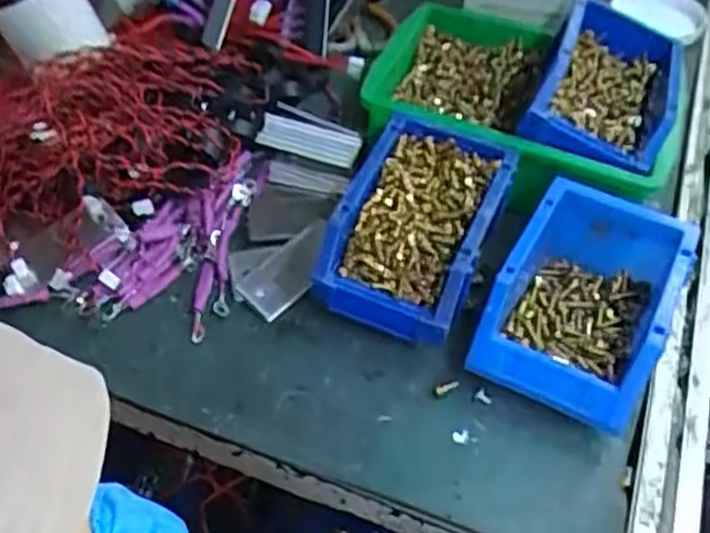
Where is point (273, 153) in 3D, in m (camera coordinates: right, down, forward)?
(-0.069, -0.096, 0.650)

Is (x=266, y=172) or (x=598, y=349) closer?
(x=598, y=349)

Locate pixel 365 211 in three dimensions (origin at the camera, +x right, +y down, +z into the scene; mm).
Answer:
(7, -39, 545)

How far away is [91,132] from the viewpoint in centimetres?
56.5

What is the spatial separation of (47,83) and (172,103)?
3.74 inches

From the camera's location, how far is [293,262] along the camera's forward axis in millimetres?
574

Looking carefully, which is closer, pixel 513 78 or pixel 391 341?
pixel 391 341

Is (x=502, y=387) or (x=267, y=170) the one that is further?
(x=267, y=170)

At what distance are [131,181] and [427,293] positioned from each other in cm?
23.5

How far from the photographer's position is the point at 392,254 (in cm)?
54.4

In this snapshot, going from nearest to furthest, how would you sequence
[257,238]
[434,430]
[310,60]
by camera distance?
1. [434,430]
2. [257,238]
3. [310,60]

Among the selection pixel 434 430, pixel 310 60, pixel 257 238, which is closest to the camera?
pixel 434 430

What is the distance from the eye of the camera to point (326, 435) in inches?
19.48

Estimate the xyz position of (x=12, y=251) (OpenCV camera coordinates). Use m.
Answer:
(-0.251, -0.011, 0.562)

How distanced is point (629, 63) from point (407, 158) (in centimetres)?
26.6

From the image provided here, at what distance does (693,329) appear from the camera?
60.8cm

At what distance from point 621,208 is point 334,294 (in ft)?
0.688

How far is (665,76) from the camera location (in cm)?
66.9

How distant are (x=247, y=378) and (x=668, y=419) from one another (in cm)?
29.9

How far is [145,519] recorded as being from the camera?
0.334 meters

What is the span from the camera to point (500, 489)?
0.474 meters

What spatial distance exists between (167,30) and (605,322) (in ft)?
1.475

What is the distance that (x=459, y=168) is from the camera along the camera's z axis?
1.917 ft
